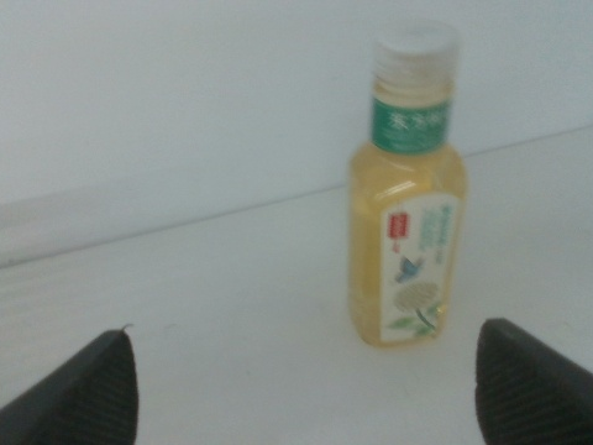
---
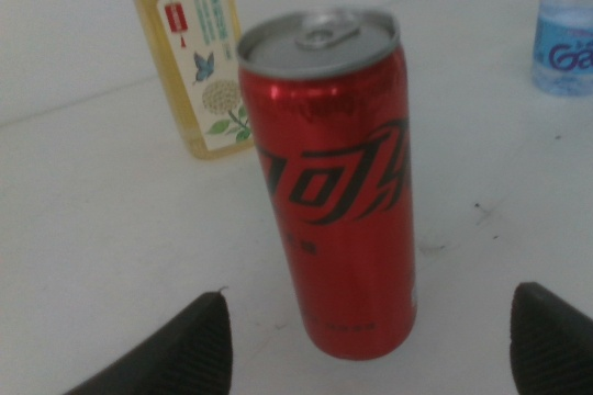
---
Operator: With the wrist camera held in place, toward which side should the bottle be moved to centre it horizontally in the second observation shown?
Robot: Left
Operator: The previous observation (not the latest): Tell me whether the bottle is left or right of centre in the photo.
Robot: Right
